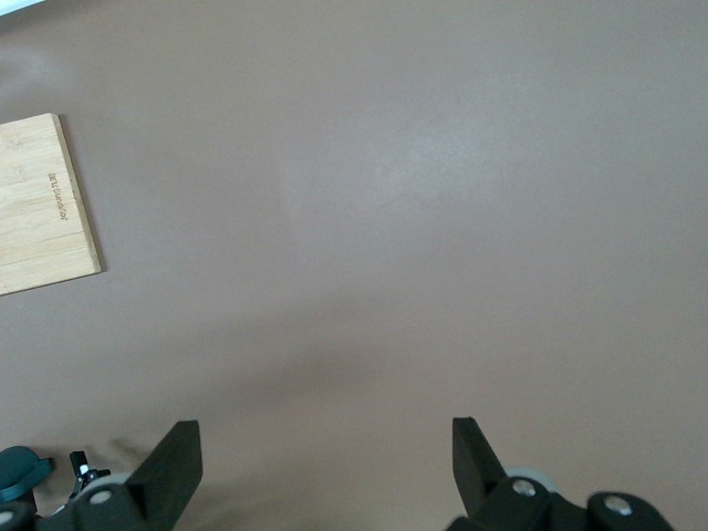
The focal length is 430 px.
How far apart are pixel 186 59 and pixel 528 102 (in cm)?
49.1

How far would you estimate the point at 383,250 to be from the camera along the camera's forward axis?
2.063 ft

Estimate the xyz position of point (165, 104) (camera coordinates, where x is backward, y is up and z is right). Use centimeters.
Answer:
(-61.7, 23.6, -27.7)

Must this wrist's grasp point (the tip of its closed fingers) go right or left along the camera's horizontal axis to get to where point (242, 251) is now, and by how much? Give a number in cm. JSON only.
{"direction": "left", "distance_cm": 15.8}

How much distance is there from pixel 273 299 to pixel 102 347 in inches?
11.05

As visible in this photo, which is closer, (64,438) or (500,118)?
(500,118)

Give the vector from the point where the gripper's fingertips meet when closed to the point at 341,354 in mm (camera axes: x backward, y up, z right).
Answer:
(-483, -72, -12)

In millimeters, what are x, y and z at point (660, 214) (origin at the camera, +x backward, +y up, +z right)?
(-611, 77, 439)

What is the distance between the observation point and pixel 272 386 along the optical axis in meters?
0.655

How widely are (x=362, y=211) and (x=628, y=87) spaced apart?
1.351ft

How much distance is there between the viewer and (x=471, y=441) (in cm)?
12.9

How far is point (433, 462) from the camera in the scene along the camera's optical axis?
0.660 m

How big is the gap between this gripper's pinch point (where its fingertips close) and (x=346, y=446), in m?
0.543

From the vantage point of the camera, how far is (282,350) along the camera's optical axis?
64.9 cm

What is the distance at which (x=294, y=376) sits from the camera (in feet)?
2.141

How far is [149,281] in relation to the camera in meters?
0.644

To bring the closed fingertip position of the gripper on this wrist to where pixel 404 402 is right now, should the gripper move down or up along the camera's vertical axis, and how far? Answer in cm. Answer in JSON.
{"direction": "down", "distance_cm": 14.6}

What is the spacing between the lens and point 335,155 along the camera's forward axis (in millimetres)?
617

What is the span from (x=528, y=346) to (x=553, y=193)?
229 millimetres

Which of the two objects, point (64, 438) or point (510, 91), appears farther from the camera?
point (64, 438)

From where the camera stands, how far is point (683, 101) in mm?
594

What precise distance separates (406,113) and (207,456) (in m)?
0.604

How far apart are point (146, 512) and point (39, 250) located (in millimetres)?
689

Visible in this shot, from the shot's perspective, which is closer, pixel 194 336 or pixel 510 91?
pixel 510 91

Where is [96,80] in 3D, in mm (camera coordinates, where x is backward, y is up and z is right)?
(-616, 272, -378)
